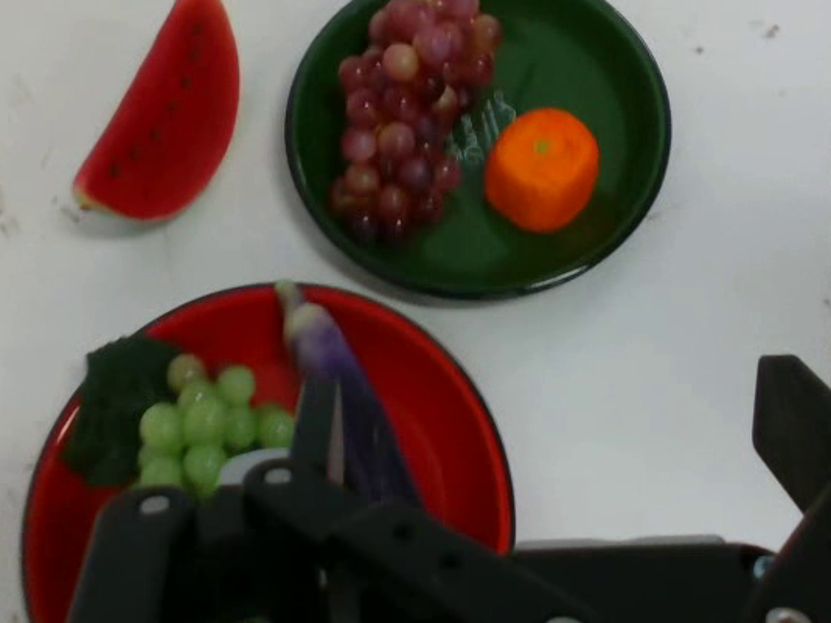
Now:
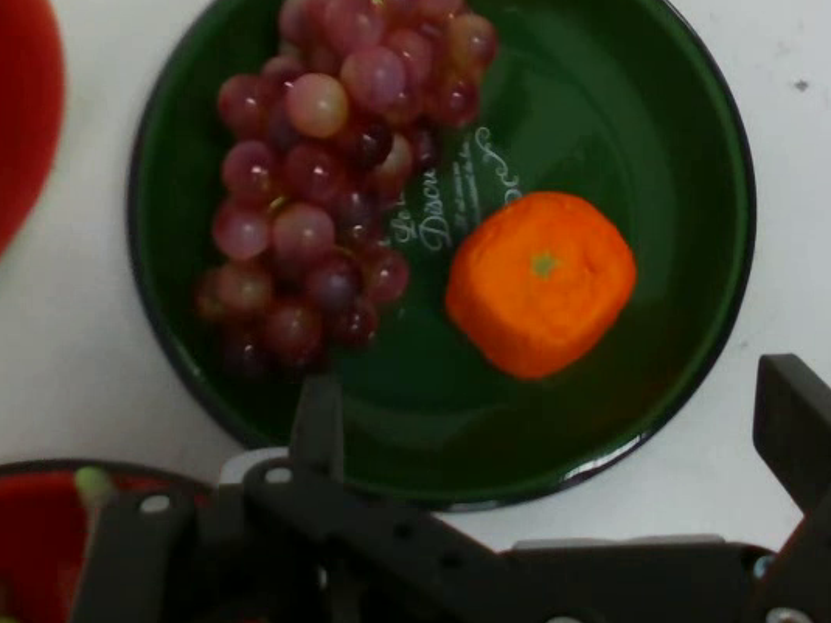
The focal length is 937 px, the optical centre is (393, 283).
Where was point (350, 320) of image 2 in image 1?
[426, 201]
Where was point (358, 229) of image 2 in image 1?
[426, 146]
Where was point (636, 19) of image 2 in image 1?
[587, 14]
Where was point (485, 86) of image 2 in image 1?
[497, 66]
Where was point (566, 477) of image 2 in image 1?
[561, 277]
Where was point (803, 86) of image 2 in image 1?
[700, 50]
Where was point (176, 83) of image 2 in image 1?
[309, 70]
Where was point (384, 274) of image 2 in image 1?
[445, 169]
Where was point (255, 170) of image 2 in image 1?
[366, 105]
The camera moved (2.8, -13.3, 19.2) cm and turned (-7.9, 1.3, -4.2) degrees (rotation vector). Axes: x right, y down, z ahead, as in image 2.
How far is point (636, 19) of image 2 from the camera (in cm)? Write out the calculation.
Match in image 1: (587, 14)
Lens distortion: small
Corrected for the turn = (587, 14) rotated by (7.9, -1.3, 4.2) degrees = (599, -116)
Parallax in y = -116 − 19 = -135 px
Pixels from centre = -116 − 283 = -399 px
Depth = (focal length × move down − pixels from centre × move ahead) ÷ parallax = (937 × (-13.3) − (-399) × 19.2) ÷ (-135) = (-12462.1 − (-7660.8)) ÷ (-135) = -4801.3 ÷ (-135) = 35.6 cm
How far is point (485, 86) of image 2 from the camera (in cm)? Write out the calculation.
Match in image 1: (497, 66)
Lens distortion: small
Corrected for the turn = (497, 66) rotated by (7.9, -1.3, 4.2) degrees = (501, -67)
Parallax in y = -67 − 86 = -153 px
Pixels from centre = -67 − 283 = -350 px
Depth = (focal length × move down − pixels from centre × move ahead) ÷ parallax = (937 × (-13.3) − (-350) × 19.2) ÷ (-153) = (-12462.1 − (-6720)) ÷ (-153) = -5742.1 ÷ (-153) = 37.5 cm
